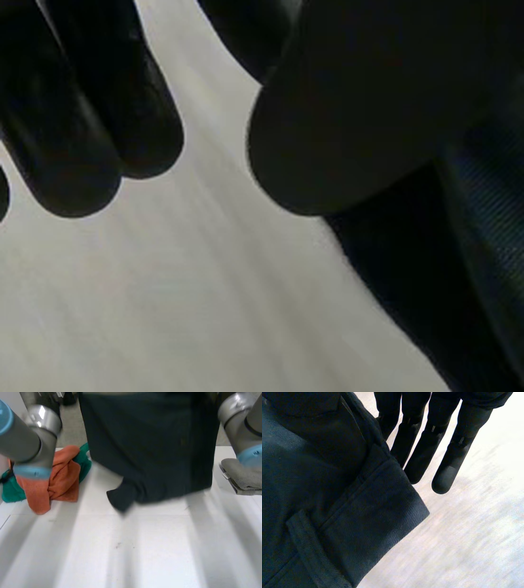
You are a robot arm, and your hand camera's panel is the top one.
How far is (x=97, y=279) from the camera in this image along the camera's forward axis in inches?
21.48

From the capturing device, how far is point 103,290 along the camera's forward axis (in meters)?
0.543

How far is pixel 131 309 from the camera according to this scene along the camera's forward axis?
1.778 feet

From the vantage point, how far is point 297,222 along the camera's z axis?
60.3 centimetres

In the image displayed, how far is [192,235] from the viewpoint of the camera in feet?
1.899

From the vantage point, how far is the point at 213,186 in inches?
23.71

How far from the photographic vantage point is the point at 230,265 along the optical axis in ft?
1.885

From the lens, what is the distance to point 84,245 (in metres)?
0.555

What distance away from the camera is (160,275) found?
55.8 cm
